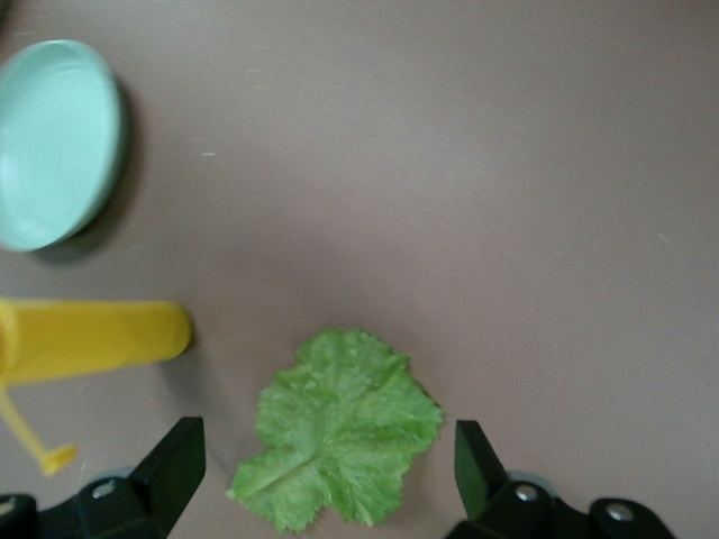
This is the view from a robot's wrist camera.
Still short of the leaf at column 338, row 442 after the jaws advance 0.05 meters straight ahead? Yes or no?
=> Yes
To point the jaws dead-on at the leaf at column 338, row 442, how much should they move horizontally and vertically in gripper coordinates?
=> 0.004 meters to the left; 0.068 meters down
